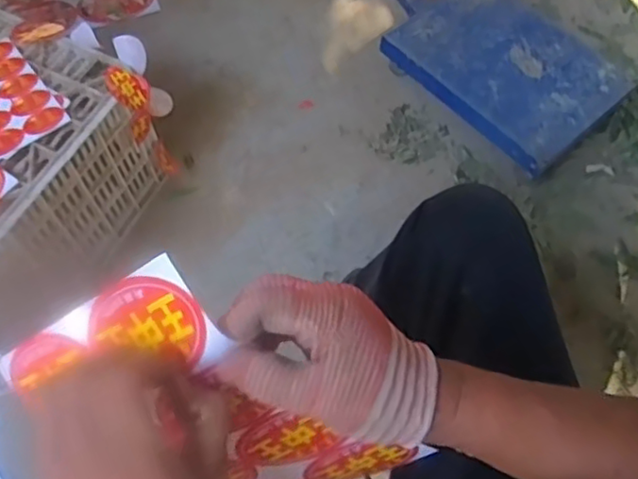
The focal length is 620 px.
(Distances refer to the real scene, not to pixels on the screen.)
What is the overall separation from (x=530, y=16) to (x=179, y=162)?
2.486 ft

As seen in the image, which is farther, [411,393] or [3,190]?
[3,190]

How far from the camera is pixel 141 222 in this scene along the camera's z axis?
110.7 centimetres

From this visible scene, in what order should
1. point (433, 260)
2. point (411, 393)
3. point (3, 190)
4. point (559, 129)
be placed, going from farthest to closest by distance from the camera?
point (559, 129)
point (3, 190)
point (433, 260)
point (411, 393)

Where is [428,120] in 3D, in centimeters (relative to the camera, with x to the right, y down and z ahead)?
(21.8, -24.0, 121.6)

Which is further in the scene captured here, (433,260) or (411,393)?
(433,260)

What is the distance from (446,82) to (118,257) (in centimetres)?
66.7

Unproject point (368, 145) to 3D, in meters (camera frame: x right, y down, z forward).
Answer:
(0.095, -0.184, 1.187)

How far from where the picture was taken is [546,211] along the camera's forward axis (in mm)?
1128

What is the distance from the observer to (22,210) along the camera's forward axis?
828 millimetres

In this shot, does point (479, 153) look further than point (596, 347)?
Yes

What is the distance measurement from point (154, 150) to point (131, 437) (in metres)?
0.86

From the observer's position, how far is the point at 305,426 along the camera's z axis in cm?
34.0

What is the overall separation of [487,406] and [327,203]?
0.78 metres

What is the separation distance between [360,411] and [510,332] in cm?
24.6

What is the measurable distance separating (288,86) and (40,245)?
1.875ft

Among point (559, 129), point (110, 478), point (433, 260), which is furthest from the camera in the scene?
point (559, 129)

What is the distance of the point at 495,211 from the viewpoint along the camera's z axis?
0.57 m

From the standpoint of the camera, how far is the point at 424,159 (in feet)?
3.86

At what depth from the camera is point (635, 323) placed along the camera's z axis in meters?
1.06

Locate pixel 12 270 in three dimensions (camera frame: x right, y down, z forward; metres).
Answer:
(-0.414, 0.038, 0.854)

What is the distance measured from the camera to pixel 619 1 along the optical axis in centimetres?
138.1

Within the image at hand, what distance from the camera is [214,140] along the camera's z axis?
3.865 ft
